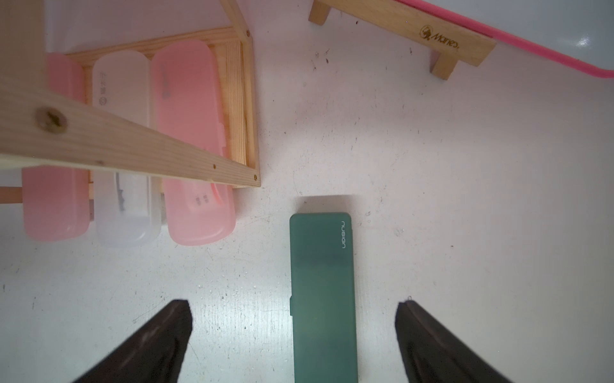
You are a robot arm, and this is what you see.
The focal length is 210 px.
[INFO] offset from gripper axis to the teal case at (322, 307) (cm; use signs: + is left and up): -3, -12
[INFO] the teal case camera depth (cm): 23
